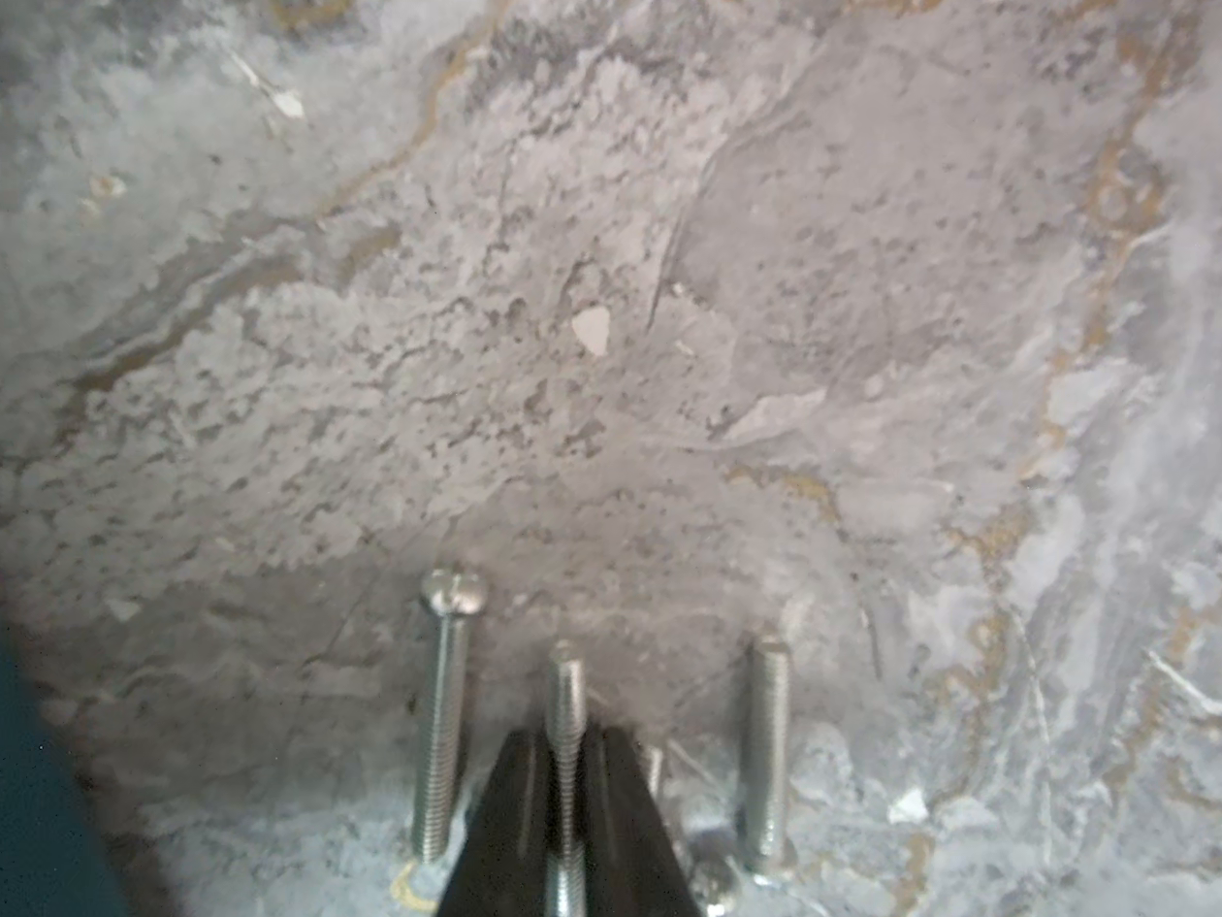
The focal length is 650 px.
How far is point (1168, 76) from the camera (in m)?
0.083
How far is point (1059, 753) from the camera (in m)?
0.102
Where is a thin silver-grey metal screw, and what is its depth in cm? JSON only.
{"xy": [450, 589], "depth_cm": 9.2}
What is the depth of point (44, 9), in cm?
7.9
